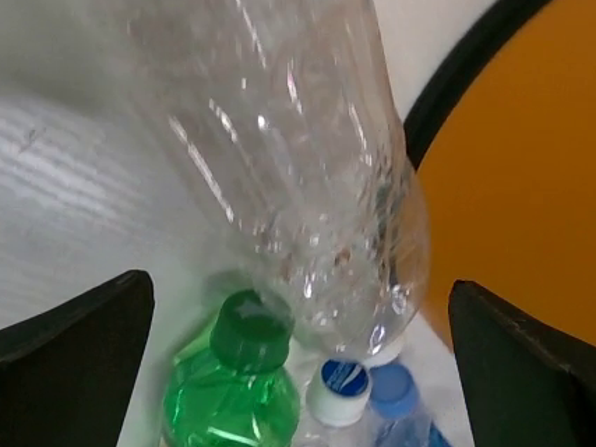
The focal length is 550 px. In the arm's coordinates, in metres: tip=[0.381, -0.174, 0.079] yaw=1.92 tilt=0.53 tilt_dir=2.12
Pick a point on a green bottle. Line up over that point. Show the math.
Green bottle: at (231, 404)
Going straight down, the gripper lands at: (210, 159)
Offset right in the image ≈ -0.019 m (measured in the arm's xy plane; from this camera angle, the point appears right of the landing spot)
Offset up in the image ≈ -0.096 m
Image right, in the arm's axes = (cos(yaw), sin(yaw)) = (cos(1.92), sin(1.92)) = (-0.342, 0.940)
Image up, in the arm's axes = (-sin(yaw), cos(yaw)) = (-0.940, -0.342)
Move = offset right × image right + offset up × image up = -0.019 × (-0.342, 0.940) + (-0.096) × (-0.940, -0.342) = (0.097, 0.015) m
New position = tip + move = (0.381, -0.174) + (0.097, 0.015) = (0.478, -0.159) m
Length of the move = √(0.097² + 0.015²) = 0.098 m
Lined up to begin with (within 0.02 m)? 0.098 ≥ 0.02, so no
